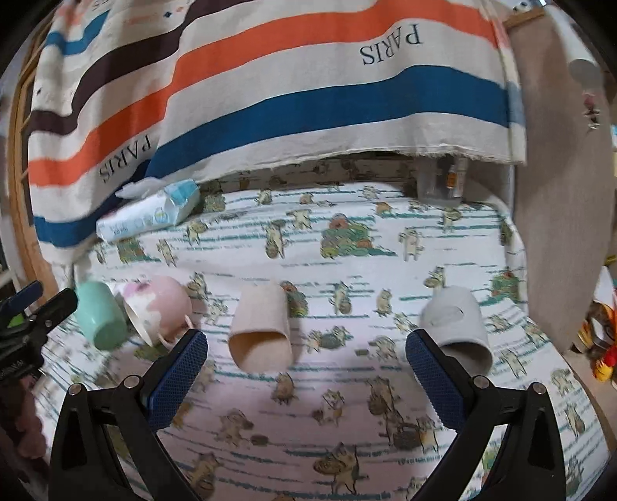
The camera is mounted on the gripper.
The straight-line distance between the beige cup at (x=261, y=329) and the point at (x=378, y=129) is 32cm.
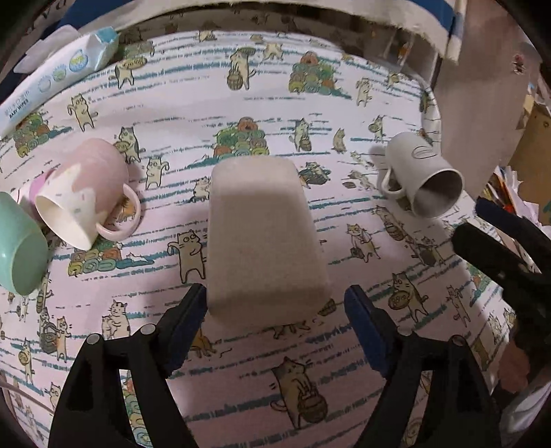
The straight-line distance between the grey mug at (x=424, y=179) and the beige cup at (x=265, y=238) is 20cm.
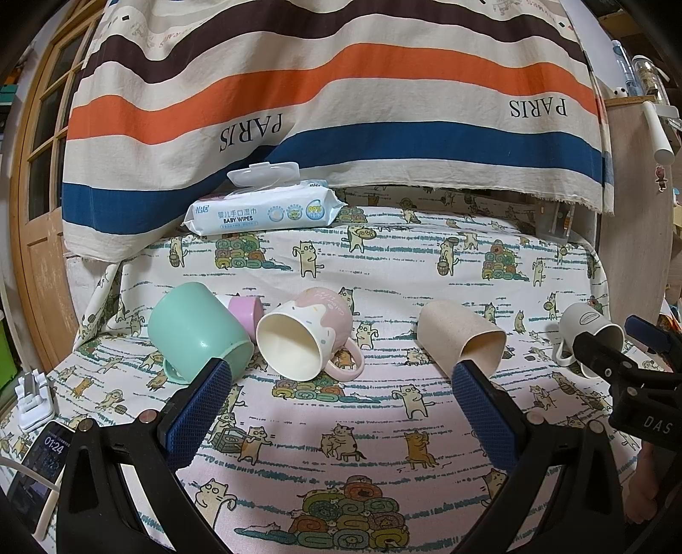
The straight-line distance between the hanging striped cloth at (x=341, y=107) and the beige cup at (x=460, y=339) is 35cm.
